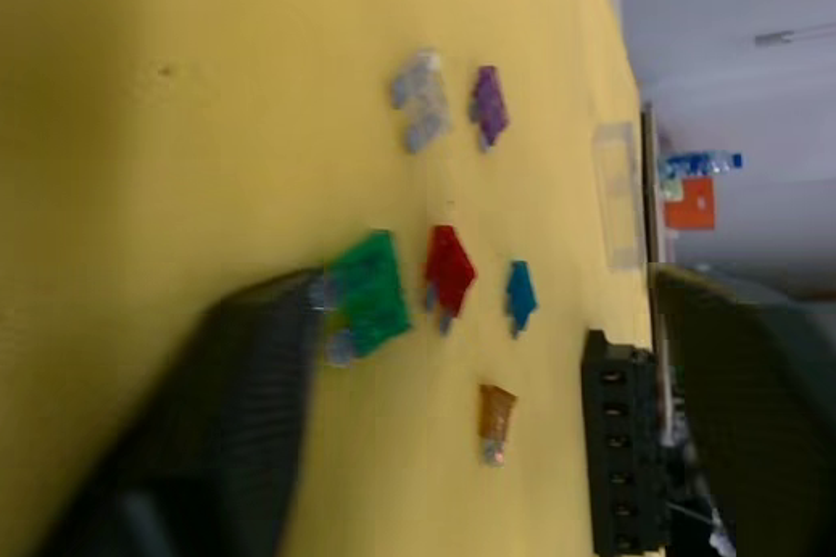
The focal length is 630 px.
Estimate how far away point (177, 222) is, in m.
0.077
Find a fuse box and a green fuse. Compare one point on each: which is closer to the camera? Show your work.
Fuse box: at (620, 449), depth: about 28.8 cm
Green fuse: at (369, 295), depth: about 11.0 cm
Comparison: 11.0 < 28.8
Closer to the camera: green fuse
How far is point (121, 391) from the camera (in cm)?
6.6
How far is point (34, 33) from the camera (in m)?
0.062
